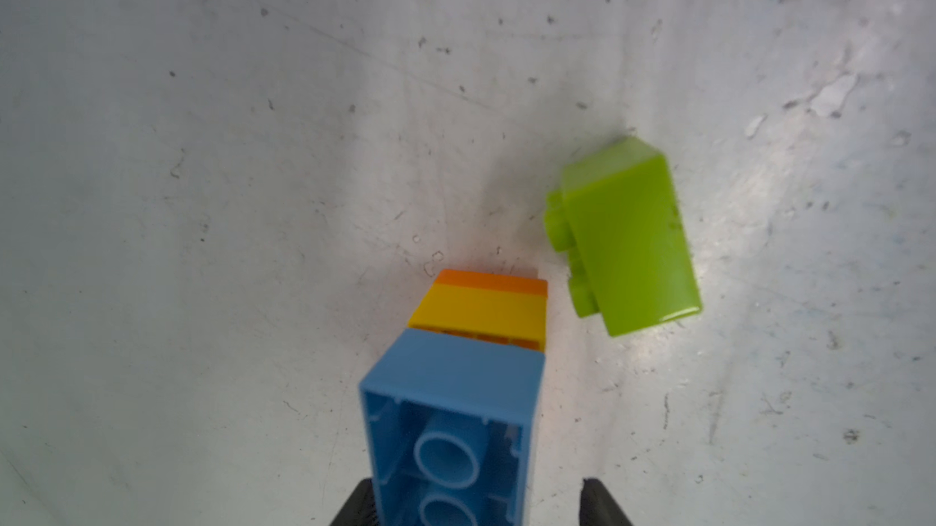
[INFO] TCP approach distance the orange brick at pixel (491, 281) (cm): 3.0
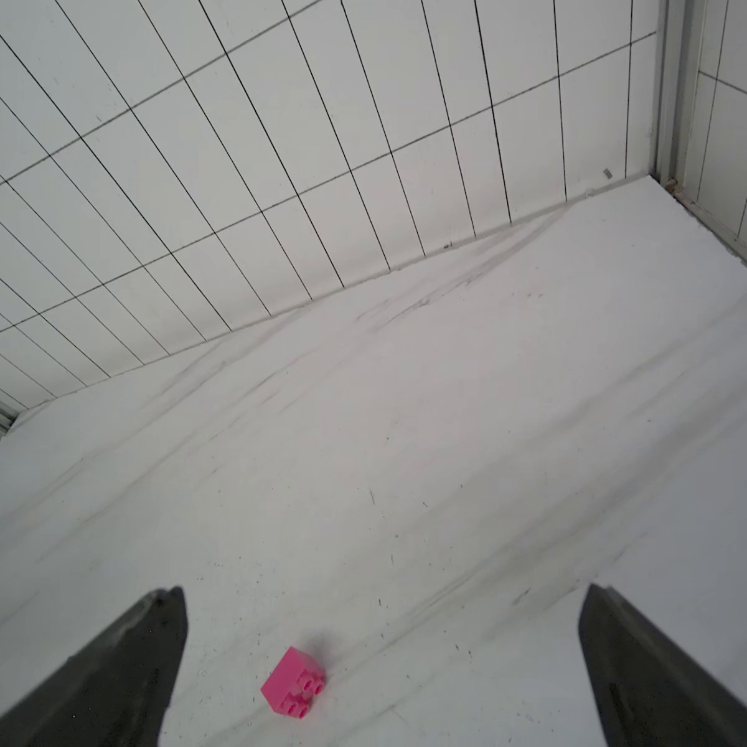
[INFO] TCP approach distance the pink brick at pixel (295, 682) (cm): 10.3
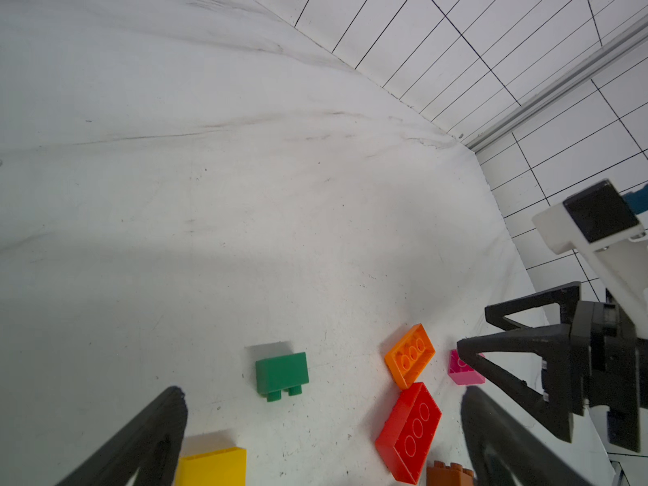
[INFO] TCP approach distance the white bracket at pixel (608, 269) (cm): 8.7
